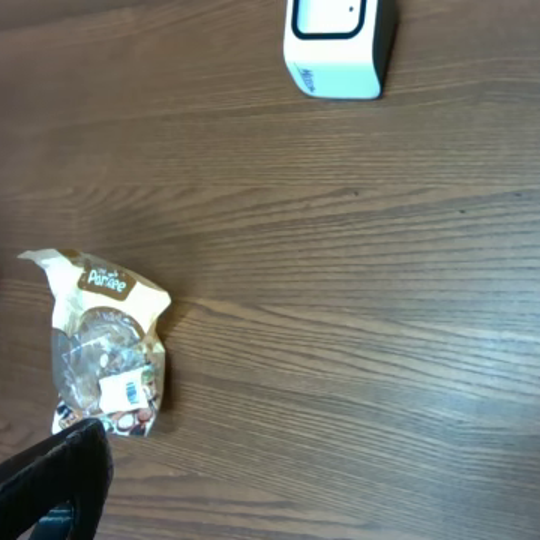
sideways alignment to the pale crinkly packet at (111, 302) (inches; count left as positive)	9
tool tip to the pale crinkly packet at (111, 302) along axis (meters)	0.33
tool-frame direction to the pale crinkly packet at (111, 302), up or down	down
